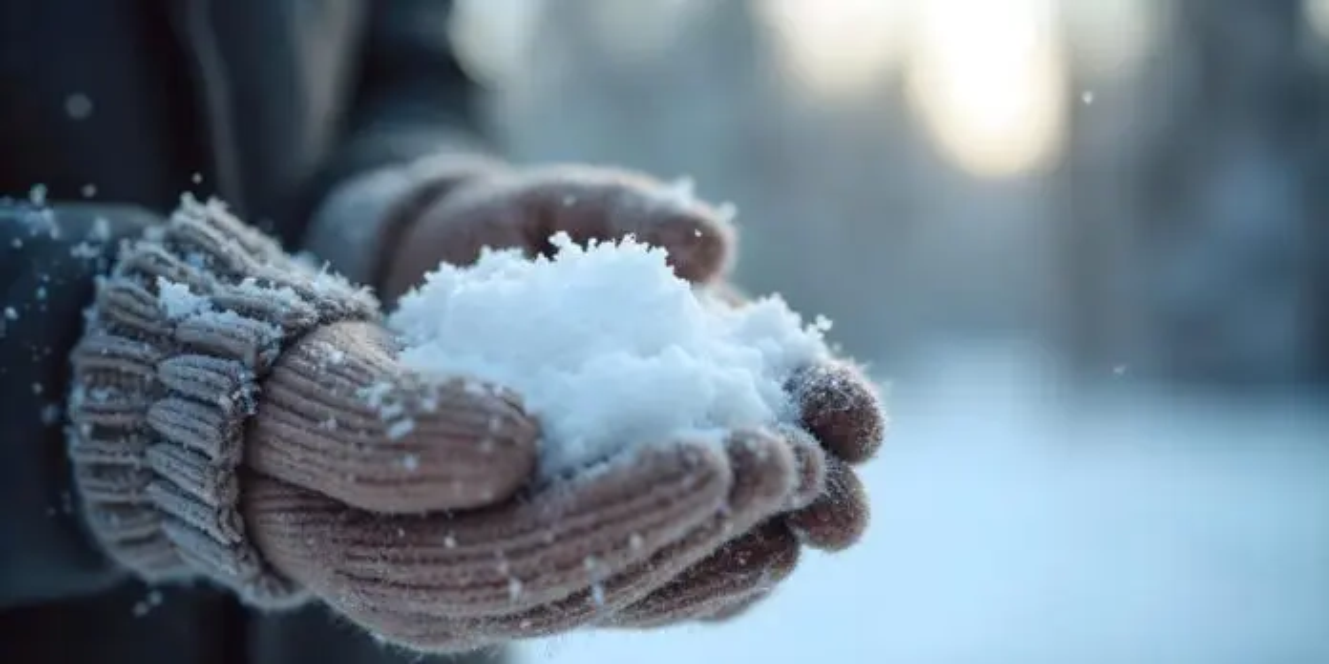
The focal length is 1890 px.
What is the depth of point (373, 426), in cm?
46.0
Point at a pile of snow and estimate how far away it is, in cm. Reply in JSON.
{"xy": [606, 346], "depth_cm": 48.9}
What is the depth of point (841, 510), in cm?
49.4
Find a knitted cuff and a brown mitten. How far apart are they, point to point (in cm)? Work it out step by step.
Knitted cuff: at (188, 394), depth ≈ 49.8 cm
Brown mitten: at (367, 460), depth ≈ 45.7 cm
Offset in the image plane ≈ 5.6 cm
Depth offset = 49.8 − 45.7 = 4.1 cm
Straight-line distance = √(offset in the image plane² + depth offset²) = √(5.6² + 4.1²) = 6.9 cm
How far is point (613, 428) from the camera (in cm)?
46.0
